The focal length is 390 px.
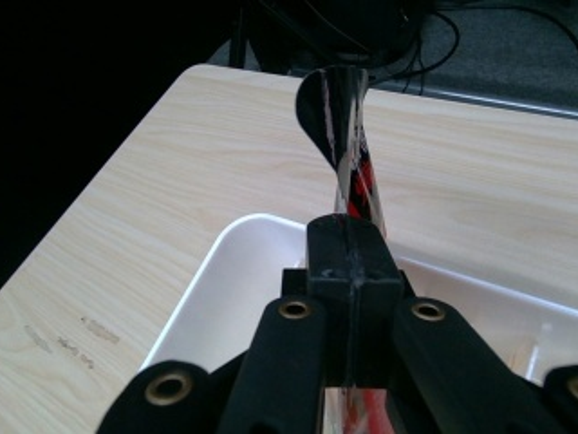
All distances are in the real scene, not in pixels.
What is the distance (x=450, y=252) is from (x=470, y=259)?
0.014 metres

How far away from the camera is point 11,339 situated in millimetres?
358

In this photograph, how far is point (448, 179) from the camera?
30.4 centimetres

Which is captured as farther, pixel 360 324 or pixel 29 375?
pixel 29 375

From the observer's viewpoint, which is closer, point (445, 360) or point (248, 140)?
point (445, 360)

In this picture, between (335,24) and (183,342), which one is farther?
(335,24)

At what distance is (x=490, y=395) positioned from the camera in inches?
2.00

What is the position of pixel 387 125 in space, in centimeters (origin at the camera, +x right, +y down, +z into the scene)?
(8.9, -8.2, 35.0)

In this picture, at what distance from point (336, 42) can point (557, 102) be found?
0.660m

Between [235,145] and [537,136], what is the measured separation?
0.266 metres

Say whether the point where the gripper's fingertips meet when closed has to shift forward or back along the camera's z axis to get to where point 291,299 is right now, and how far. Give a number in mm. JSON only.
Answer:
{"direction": "back", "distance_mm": 37}

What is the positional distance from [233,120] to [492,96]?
951 mm

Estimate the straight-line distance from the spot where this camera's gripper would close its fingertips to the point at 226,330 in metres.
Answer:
0.148

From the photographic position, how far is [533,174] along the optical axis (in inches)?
11.21

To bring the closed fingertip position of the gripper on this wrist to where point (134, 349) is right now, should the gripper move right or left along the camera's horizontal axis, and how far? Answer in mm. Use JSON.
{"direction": "left", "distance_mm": 135}

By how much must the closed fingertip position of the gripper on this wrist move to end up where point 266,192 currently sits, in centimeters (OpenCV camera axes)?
(-3.2, -3.1, 24.2)

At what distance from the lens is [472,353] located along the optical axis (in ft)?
0.195

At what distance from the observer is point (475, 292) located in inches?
6.88

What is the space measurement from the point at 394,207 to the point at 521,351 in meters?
0.137

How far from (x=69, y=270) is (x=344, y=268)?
37.4cm

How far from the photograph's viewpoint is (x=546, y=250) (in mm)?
256

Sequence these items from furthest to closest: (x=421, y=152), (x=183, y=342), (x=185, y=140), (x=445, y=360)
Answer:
(x=185, y=140) > (x=421, y=152) > (x=183, y=342) > (x=445, y=360)

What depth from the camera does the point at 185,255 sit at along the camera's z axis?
1.137 ft

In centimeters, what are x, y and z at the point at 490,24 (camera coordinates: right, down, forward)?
(63.9, -61.1, 122.1)

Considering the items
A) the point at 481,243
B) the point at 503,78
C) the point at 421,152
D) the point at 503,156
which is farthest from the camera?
the point at 503,78

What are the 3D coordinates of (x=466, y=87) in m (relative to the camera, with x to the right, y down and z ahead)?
(0.522, -0.379, 1.132)

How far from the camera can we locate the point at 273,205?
34.5 cm
